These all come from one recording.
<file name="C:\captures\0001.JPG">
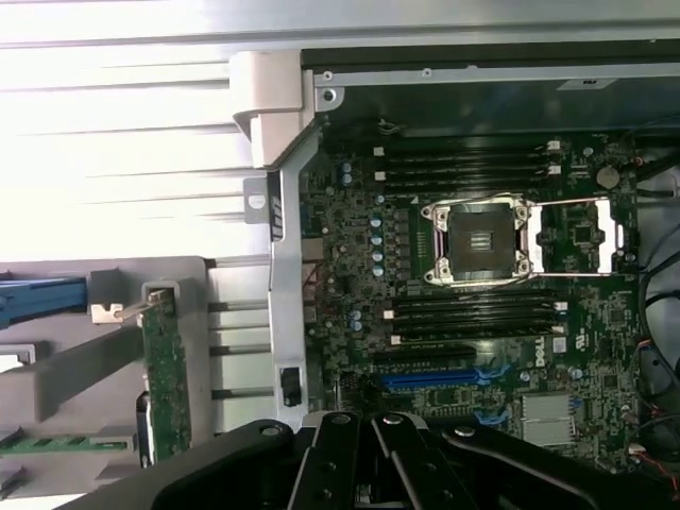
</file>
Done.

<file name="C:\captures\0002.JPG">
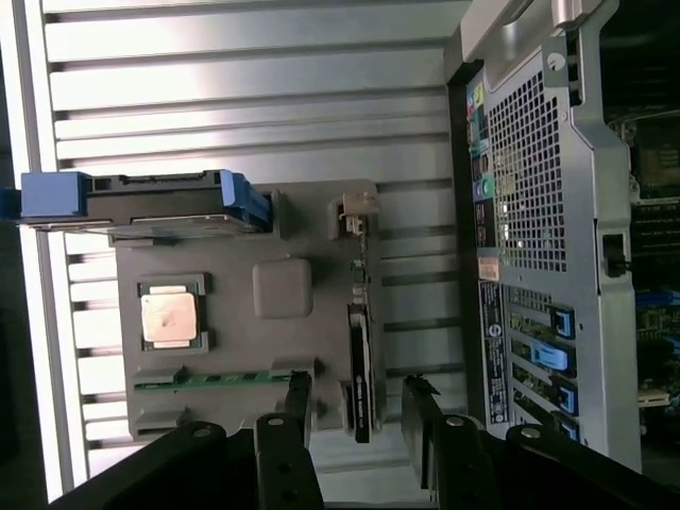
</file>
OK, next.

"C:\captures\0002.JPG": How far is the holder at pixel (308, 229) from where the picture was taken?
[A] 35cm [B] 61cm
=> A
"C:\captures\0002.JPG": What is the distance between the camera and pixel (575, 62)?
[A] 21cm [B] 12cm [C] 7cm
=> A
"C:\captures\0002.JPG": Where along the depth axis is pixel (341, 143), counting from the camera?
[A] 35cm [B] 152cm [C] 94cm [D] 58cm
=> A
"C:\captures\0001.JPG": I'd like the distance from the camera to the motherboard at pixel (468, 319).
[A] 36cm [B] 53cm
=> A
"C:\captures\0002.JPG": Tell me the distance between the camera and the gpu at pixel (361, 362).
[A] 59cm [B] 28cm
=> B
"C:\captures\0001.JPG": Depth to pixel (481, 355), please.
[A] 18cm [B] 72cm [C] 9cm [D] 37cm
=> D
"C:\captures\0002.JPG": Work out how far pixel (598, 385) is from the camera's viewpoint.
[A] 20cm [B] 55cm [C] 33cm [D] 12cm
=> A
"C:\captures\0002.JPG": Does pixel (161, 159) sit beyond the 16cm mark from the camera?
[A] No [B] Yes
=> B
